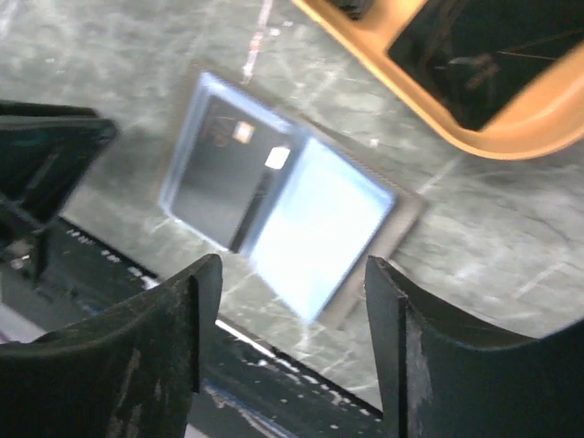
**Which sits in front relative to the camera, pixel (282, 376) or pixel (74, 181)? Answer in a sentence.**
Pixel (74, 181) is closer.

**Distance to pixel (152, 148) exceeds distance to pixel (527, 268) by how much? Answer in a sentence.**
Depth difference is 0.070 meters.

**What's the 3D distance pixel (437, 192) to pixel (74, 181)? Answer in a sentence.**
My estimate is 0.213 meters.

**For the log: distance between pixel (282, 376) and pixel (152, 148)? Tell me briefly.**
Close to 0.188 meters.

